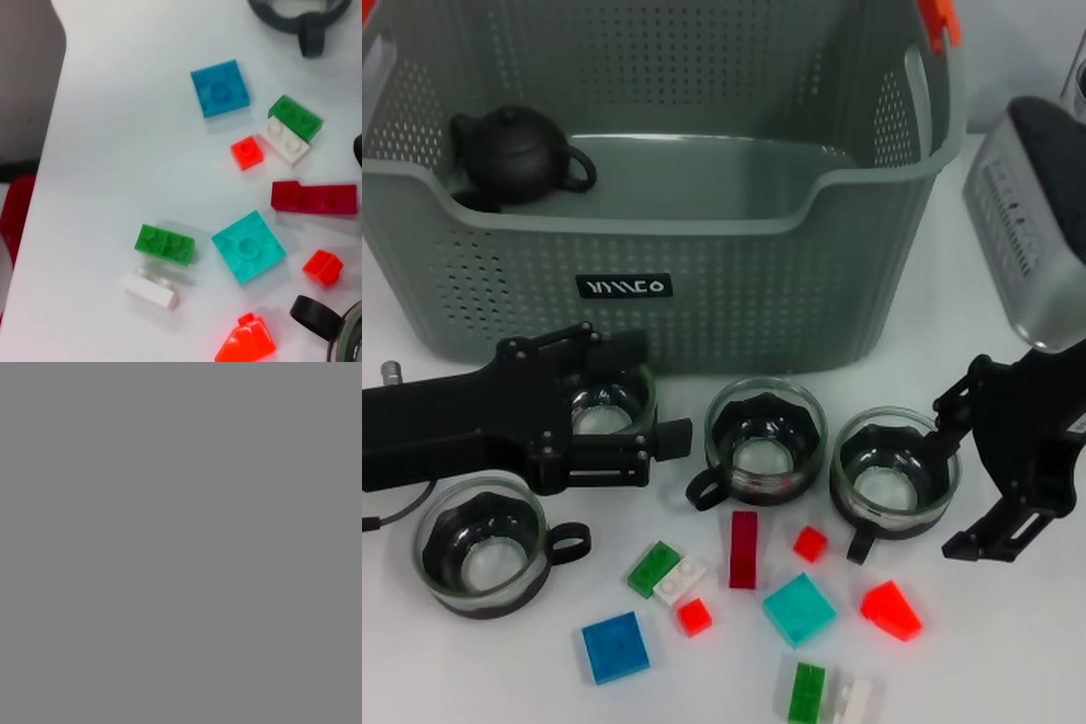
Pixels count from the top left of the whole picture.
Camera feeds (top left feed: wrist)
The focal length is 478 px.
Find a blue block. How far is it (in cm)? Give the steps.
Pixel: (220, 87)
Endpoints: (197, 96), (243, 81)
Span in the image = sqrt((243 - 197)^2 + (96 - 81)^2) = 48 px
Actual span ≈ 3.1 cm
Distance = focal length * actual span / span in the image = 478 * 3.1 / 48 = 30.9 cm
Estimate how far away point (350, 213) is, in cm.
27.4
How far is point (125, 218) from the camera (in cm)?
28.9
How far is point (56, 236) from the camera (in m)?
0.29
